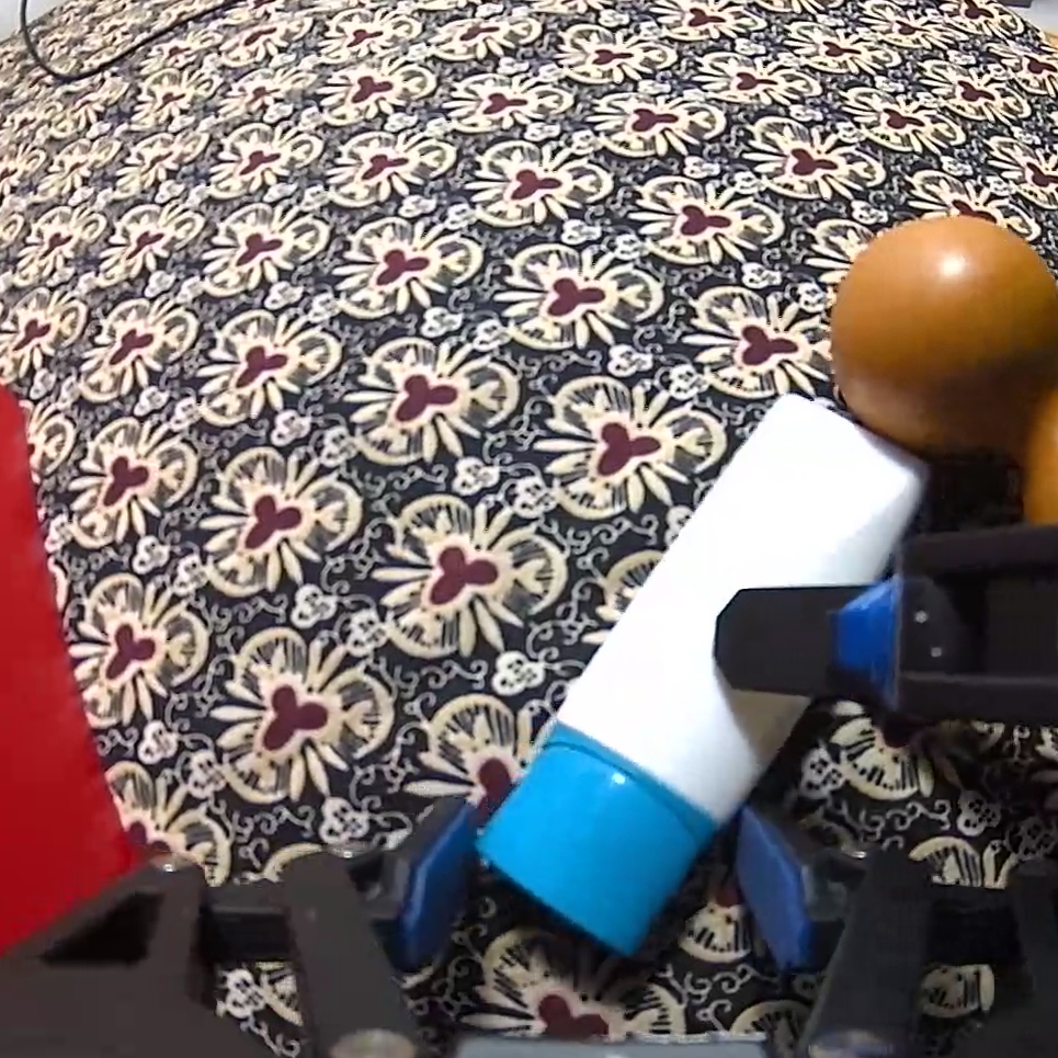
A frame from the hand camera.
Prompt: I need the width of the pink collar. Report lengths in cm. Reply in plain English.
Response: No pink collar in view, so I can't say.

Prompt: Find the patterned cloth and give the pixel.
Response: [371, 325]

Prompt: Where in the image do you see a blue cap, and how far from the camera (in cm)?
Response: [591, 853], 13.0 centimeters

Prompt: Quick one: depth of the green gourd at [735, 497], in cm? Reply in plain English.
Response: I don't see a green gourd.

